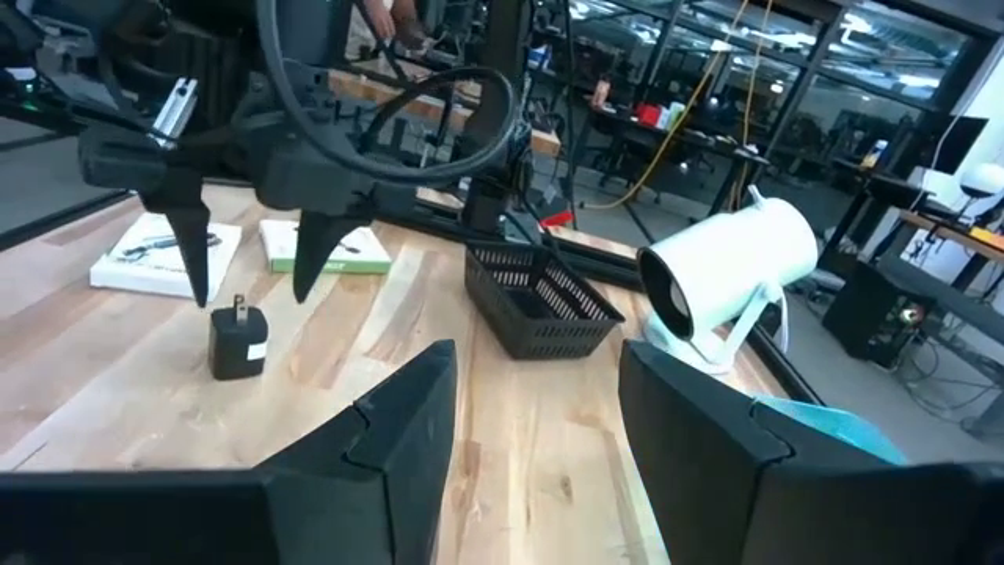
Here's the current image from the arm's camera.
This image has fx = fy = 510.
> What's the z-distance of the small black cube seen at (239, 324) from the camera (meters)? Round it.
It's 0.33 m away.
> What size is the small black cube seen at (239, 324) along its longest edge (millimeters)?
Around 54 mm long.
